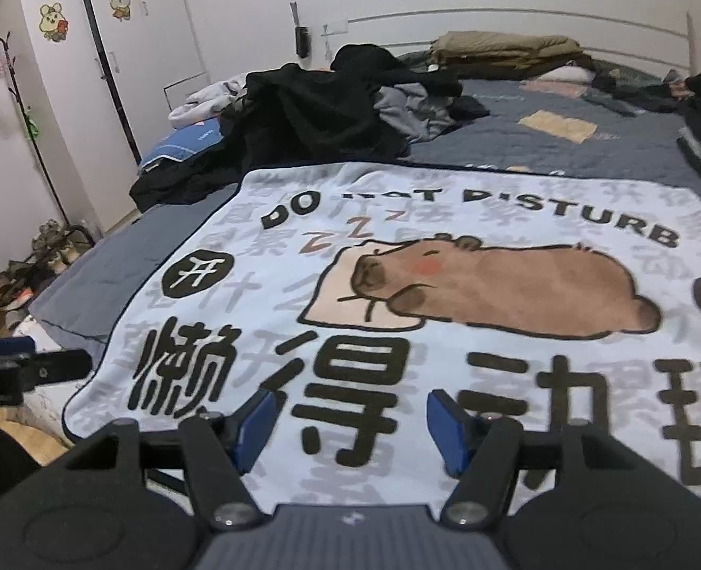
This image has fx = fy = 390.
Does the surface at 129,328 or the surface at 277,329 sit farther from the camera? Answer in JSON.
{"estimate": "surface at 129,328"}

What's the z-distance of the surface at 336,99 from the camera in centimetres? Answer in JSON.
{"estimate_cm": 73.8}

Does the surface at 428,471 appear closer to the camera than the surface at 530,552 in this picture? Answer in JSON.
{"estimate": false}

